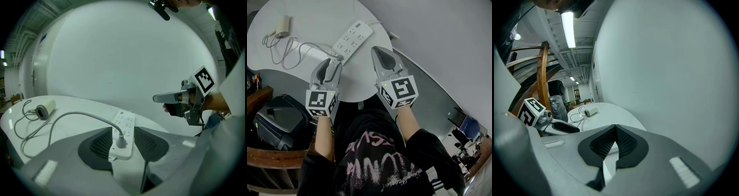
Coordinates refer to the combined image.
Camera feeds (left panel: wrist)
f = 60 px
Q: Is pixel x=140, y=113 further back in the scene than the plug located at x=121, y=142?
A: Yes
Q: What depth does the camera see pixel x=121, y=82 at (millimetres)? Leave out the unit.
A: 427
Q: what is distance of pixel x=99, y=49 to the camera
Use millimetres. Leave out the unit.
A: 354
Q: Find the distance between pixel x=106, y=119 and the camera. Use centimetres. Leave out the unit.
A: 26.8
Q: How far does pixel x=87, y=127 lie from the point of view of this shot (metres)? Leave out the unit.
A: 0.192
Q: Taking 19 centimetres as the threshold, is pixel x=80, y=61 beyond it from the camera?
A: Yes
